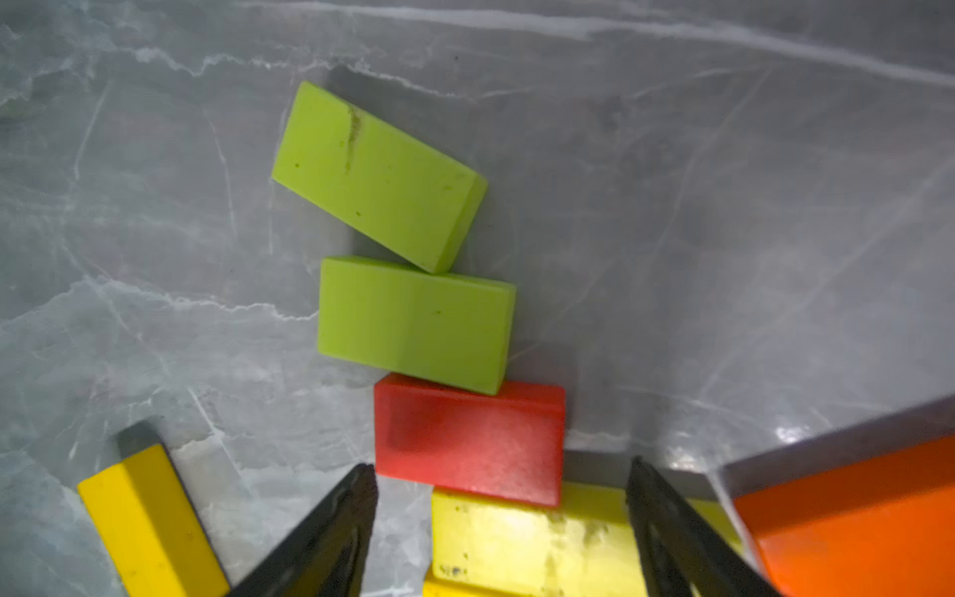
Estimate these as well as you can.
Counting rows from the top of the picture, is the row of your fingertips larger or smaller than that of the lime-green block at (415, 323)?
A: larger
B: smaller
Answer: A
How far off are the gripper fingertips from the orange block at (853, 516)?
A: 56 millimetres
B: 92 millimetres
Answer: B
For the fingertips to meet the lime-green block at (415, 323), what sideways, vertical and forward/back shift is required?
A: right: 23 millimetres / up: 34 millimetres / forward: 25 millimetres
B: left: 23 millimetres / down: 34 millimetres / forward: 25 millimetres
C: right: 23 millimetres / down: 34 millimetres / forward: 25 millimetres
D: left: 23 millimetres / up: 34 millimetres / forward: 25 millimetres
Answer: D
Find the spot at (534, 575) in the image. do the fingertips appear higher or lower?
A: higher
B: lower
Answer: A
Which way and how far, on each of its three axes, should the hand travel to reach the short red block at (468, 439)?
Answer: Left: 6 millimetres / up: 5 millimetres / forward: 10 millimetres
